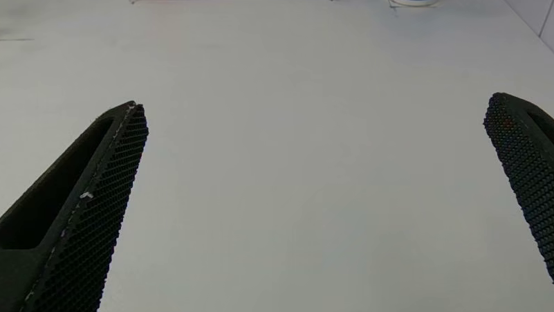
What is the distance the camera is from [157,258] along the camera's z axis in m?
0.255

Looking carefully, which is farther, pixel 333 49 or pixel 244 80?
pixel 333 49

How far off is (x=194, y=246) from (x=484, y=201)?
0.588 feet

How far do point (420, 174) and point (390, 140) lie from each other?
3.7 cm

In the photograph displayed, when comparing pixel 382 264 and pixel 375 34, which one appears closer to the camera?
pixel 382 264

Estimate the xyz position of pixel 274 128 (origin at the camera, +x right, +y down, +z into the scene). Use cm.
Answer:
(-0.2, -2.1, 33.8)

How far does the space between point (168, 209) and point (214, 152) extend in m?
0.057

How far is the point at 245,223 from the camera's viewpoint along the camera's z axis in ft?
0.890

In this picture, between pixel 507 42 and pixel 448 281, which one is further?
pixel 507 42

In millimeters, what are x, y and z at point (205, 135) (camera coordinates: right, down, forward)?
(-53, -15, 332)

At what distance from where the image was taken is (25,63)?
16.35 inches

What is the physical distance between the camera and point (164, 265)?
0.824 feet

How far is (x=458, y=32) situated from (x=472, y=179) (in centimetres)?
21.3

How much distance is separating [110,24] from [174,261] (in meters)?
0.317

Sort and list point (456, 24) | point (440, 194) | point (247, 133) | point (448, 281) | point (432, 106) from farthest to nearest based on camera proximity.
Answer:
point (456, 24)
point (432, 106)
point (247, 133)
point (440, 194)
point (448, 281)

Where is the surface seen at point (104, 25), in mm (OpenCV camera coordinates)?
(-182, -137, 468)

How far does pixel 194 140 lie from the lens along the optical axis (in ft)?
1.083

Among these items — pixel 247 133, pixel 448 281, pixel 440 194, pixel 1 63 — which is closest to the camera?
pixel 448 281

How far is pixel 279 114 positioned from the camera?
0.350 m

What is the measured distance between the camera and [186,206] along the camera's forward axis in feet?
0.927

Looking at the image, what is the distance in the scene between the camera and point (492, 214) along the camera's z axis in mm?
273

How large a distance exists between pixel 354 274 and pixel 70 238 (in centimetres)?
18.6

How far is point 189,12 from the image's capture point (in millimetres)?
488
